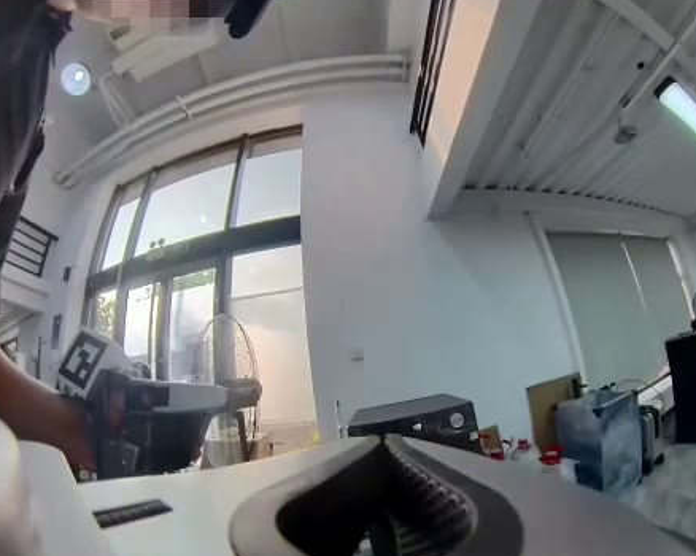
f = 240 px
depth of the spot at pixel (x=197, y=193) 3.07 m
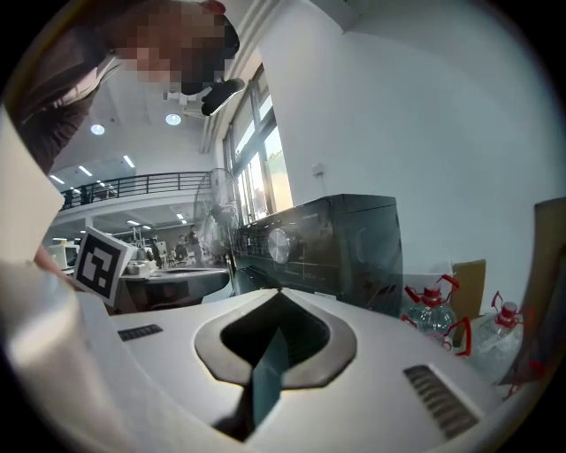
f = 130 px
depth of the spot at pixel (x=179, y=280) 0.13 m
